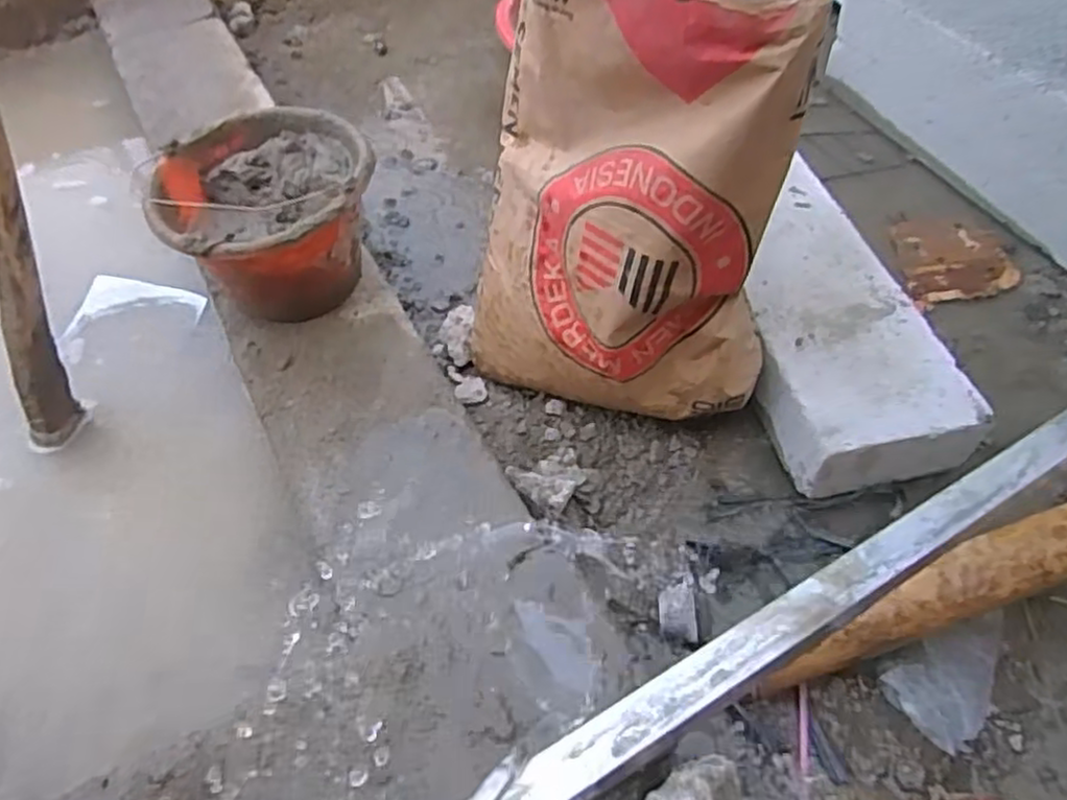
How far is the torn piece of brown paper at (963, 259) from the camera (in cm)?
108.5
